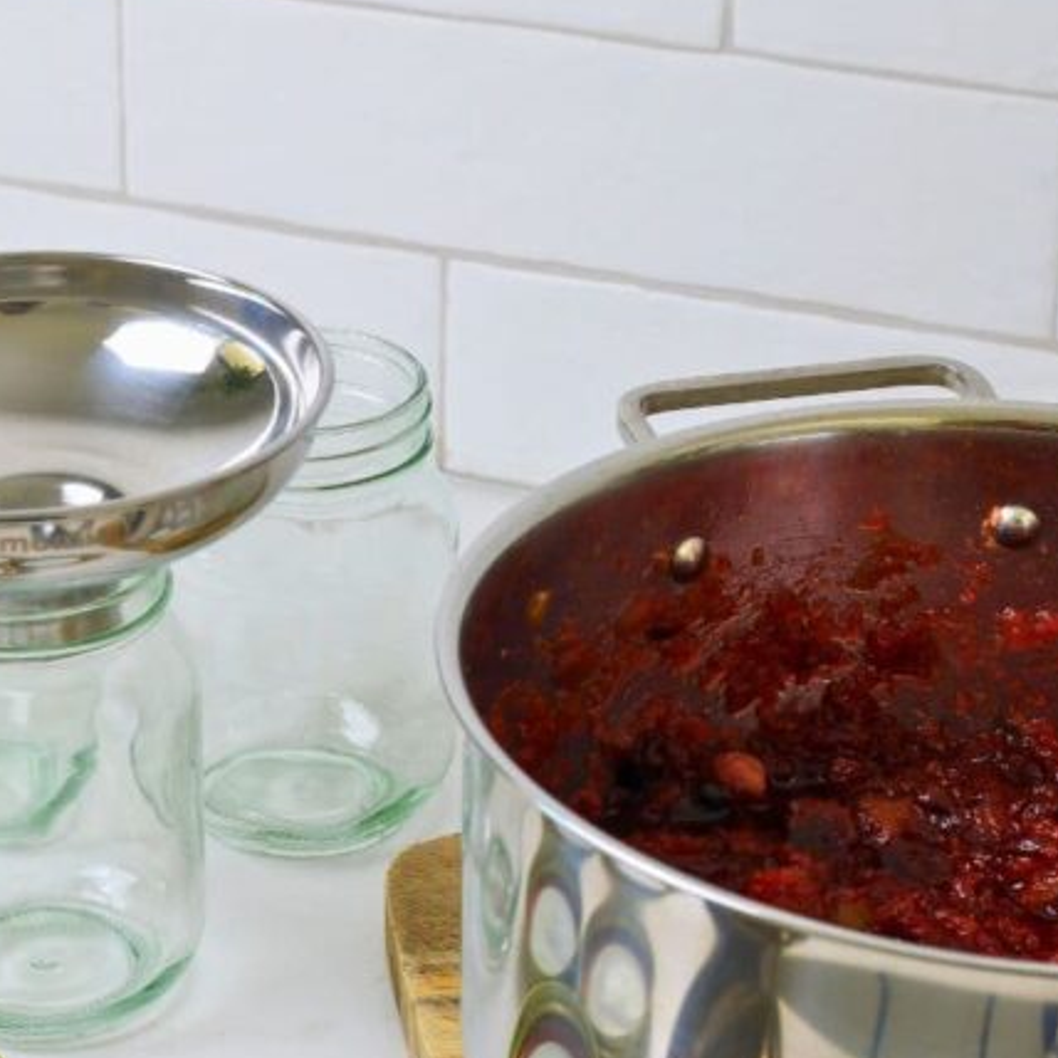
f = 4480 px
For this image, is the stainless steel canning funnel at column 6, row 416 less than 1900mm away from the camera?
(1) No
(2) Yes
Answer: (2)
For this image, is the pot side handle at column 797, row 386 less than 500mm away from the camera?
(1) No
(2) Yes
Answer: (1)
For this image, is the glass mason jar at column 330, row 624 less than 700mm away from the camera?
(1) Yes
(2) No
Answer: (2)
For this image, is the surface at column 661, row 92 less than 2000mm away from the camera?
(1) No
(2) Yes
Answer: (2)
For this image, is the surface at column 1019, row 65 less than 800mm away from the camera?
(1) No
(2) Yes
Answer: (1)
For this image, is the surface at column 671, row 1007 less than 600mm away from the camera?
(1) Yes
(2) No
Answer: (2)
